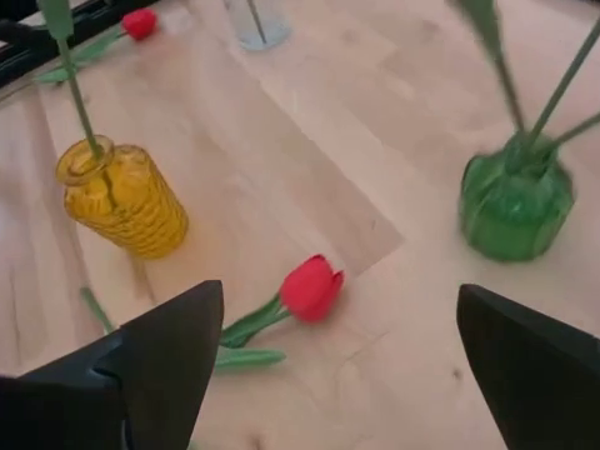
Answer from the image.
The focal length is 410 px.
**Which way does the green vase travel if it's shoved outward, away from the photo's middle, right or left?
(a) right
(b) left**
(a)

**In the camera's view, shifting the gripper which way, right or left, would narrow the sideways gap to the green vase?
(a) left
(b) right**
(b)

